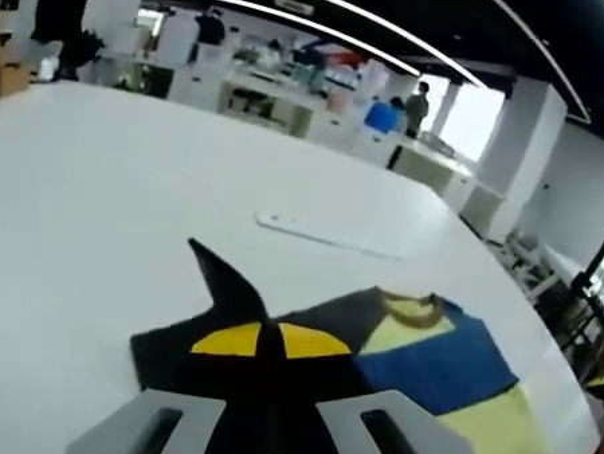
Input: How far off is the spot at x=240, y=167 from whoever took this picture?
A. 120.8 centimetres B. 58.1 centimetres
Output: B
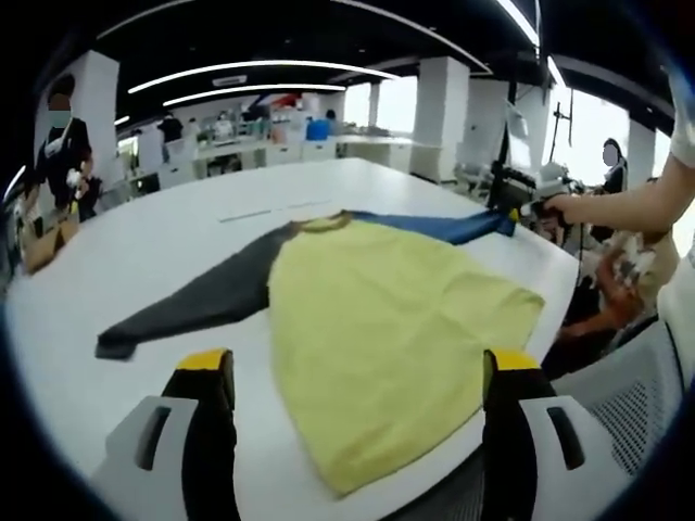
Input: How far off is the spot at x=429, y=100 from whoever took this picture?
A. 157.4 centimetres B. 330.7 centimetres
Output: B
